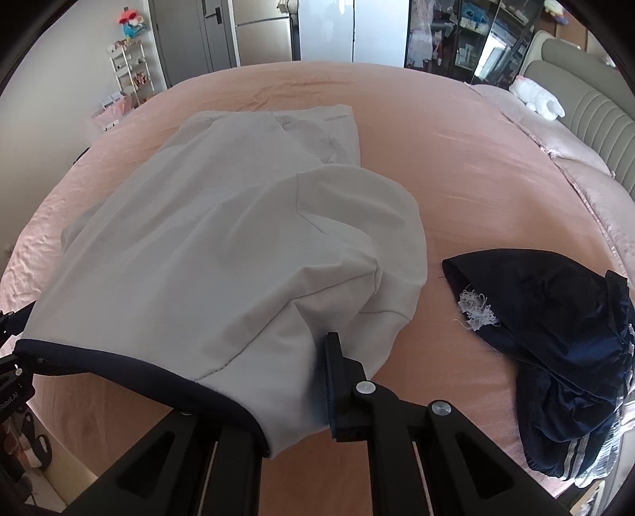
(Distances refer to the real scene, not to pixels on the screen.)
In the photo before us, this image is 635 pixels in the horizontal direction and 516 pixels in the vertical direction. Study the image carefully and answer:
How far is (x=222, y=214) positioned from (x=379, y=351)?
0.465ft

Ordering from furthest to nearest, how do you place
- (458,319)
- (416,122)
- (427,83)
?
(427,83)
(416,122)
(458,319)

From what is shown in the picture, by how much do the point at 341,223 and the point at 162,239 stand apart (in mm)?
154

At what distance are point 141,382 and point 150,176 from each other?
285 millimetres

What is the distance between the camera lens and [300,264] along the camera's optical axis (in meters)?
0.125

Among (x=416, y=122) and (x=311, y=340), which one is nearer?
(x=311, y=340)

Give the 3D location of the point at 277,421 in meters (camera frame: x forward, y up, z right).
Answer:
(0.077, -0.054, -0.015)

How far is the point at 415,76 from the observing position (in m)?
0.681

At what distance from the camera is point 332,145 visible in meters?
0.269

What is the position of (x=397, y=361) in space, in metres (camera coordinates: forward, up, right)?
(0.149, -0.059, 0.053)

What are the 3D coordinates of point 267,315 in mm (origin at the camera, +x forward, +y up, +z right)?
(112, -20, -24)

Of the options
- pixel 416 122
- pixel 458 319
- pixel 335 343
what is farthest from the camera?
pixel 416 122

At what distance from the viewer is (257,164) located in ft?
0.778

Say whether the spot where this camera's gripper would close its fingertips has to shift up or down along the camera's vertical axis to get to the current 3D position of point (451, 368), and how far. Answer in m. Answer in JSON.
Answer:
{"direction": "down", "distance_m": 0.030}

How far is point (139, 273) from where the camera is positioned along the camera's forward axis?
0.161m

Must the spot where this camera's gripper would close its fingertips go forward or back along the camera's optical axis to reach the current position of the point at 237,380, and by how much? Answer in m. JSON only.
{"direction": "back", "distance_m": 0.044}

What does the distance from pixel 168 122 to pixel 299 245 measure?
0.599m

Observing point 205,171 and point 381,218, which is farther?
point 205,171

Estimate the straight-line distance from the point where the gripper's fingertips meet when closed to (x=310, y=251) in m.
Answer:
0.049

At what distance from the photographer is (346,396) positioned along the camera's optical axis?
7.5 cm

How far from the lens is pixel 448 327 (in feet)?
0.527

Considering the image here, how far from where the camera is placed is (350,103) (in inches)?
16.33

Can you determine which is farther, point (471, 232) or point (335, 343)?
point (471, 232)

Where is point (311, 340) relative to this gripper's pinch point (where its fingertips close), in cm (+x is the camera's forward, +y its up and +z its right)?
(-1.5, 0.4, -0.4)

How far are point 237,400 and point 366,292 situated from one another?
0.087 m

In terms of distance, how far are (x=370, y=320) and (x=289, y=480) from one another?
113 mm

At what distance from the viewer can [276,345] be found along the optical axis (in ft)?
0.344
